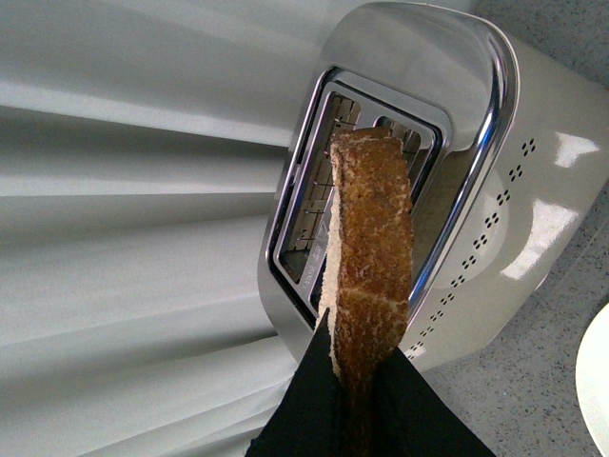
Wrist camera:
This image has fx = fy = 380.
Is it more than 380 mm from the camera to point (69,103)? no
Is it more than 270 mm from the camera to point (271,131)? yes
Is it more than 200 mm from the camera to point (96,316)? yes
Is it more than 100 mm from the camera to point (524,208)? yes
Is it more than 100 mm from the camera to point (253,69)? yes
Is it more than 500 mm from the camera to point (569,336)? no
